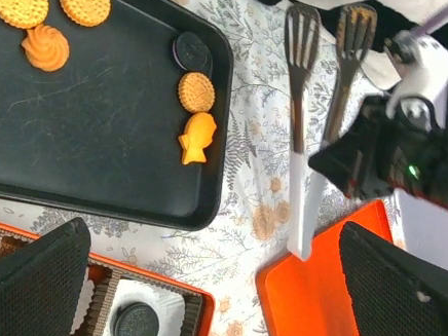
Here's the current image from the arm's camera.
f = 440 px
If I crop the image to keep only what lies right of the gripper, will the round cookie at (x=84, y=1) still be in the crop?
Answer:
No
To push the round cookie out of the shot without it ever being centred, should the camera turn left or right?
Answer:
Right
